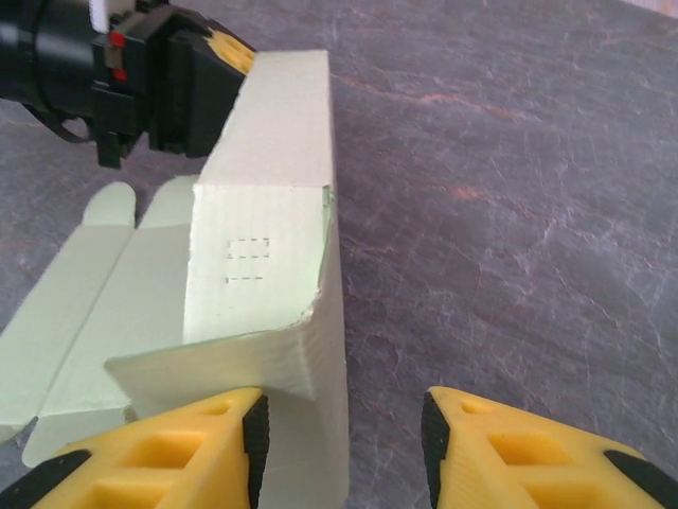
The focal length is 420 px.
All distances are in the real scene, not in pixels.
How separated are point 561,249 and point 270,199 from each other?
8.66 inches

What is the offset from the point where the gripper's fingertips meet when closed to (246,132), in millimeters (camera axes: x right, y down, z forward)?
(-34, -76, 48)

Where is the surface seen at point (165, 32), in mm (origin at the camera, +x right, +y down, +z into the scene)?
(-86, -105, 198)

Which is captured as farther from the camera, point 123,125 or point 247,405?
point 123,125

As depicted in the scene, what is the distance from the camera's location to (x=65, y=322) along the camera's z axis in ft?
0.775

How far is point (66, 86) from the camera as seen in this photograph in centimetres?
19.9

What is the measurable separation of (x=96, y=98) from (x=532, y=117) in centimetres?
31.1

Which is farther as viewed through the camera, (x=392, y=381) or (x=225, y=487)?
(x=392, y=381)

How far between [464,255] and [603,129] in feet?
0.571

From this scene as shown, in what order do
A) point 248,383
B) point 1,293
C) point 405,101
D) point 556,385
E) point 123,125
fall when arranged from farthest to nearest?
point 405,101 → point 1,293 → point 556,385 → point 123,125 → point 248,383

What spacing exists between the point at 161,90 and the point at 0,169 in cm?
22.8

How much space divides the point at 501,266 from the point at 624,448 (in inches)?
7.95

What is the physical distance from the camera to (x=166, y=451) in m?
0.070

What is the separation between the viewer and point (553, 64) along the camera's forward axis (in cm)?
38.2

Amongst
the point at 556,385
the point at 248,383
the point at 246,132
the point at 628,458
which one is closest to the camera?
the point at 628,458

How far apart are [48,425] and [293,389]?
0.175 metres

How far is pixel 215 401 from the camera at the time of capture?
0.081m

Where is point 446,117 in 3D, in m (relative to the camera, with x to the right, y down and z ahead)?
(0.086, -0.111, 0.344)

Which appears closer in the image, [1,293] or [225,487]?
[225,487]

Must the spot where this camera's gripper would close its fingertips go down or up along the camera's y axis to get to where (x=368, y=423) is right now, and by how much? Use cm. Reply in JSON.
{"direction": "down", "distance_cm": 5.2}

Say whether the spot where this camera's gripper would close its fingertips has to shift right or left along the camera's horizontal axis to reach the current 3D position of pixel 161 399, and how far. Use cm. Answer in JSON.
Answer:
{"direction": "left", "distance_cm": 3.9}

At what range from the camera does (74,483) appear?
5.5 centimetres

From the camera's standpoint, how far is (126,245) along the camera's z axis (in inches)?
10.92

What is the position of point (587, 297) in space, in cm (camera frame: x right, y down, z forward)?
(14.4, 2.7, 24.3)

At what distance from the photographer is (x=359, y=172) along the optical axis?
31.2cm

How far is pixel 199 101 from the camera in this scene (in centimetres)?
20.9

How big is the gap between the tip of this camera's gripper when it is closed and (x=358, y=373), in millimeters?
134
